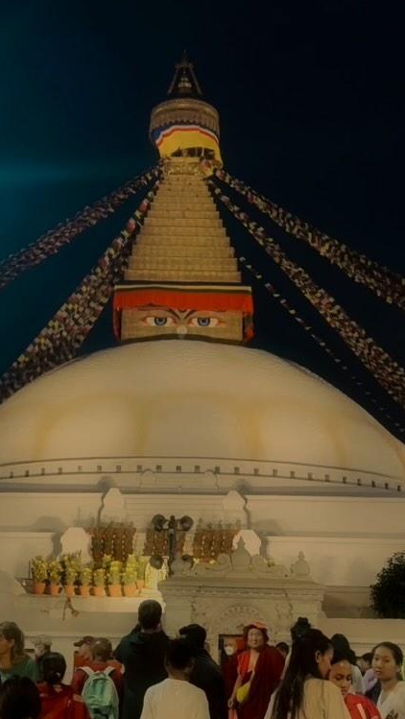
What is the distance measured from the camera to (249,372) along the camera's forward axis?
3113 cm

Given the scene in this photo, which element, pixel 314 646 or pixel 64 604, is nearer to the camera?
pixel 314 646

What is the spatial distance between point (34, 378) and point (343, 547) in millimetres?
15343

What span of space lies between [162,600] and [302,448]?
11.8 metres

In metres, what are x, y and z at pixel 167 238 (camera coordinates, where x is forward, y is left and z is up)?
(37.64, 1.33, 4.58)

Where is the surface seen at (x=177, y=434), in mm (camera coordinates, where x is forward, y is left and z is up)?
(28233, 725, -2134)

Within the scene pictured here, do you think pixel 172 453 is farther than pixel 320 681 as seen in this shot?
Yes

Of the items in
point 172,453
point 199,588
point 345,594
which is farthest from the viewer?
point 172,453

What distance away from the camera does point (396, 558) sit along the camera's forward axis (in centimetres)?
2297

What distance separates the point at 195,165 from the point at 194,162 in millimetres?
168

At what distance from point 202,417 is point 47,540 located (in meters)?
6.45

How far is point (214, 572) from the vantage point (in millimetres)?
16848

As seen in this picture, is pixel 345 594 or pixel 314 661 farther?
pixel 345 594

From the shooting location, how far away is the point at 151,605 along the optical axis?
20.2ft

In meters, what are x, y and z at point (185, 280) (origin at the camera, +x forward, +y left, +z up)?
(37.10, 0.63, 2.94)

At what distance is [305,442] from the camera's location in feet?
95.2

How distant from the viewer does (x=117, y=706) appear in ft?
23.5

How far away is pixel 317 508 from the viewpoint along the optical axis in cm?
2583

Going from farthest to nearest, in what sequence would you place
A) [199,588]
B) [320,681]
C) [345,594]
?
[345,594], [199,588], [320,681]

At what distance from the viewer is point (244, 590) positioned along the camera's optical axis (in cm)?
1685

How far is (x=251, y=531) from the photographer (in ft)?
77.6

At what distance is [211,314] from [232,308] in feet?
2.65

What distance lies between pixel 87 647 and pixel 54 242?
838 inches
